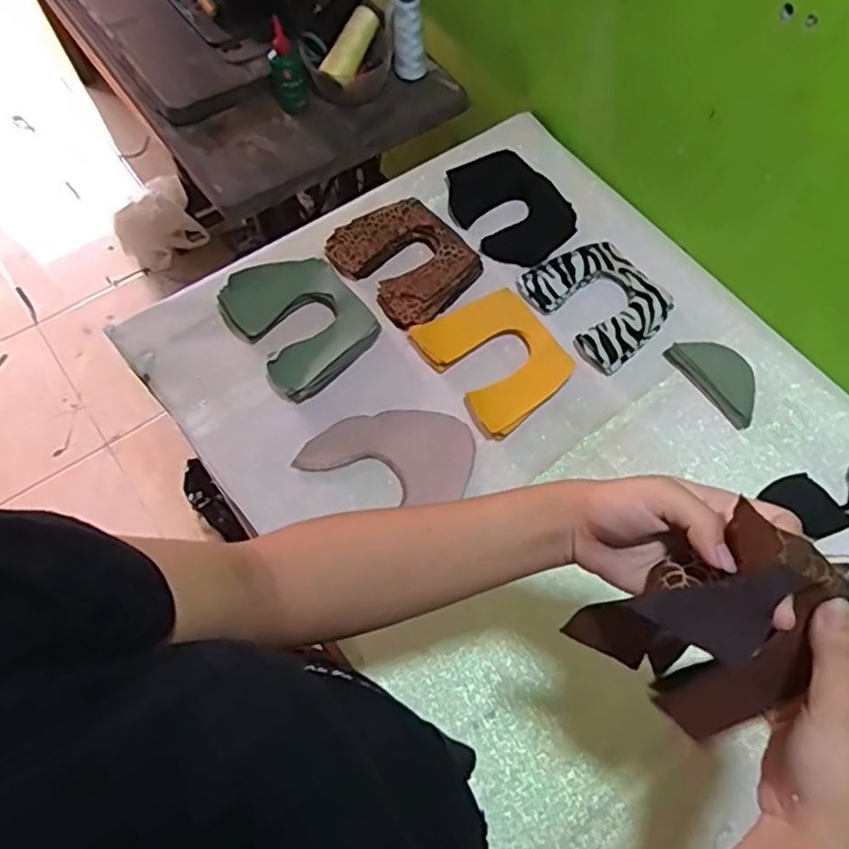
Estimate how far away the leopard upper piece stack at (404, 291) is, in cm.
76.7
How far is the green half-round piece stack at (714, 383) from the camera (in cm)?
72.2
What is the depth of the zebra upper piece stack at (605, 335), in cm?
75.6
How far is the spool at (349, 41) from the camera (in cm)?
87.6
